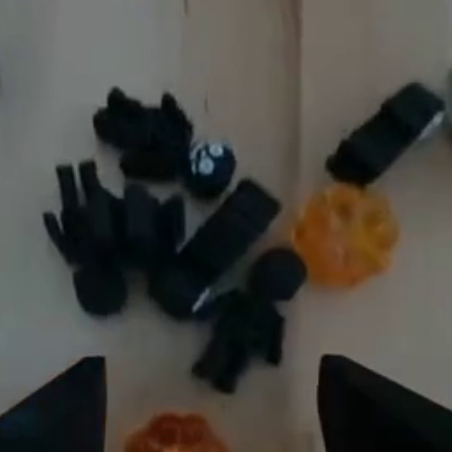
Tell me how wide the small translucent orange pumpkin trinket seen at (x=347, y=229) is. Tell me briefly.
About 2.2 cm, judging by the image.
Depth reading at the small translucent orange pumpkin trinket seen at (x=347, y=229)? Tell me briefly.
Looks like 12.8 cm.
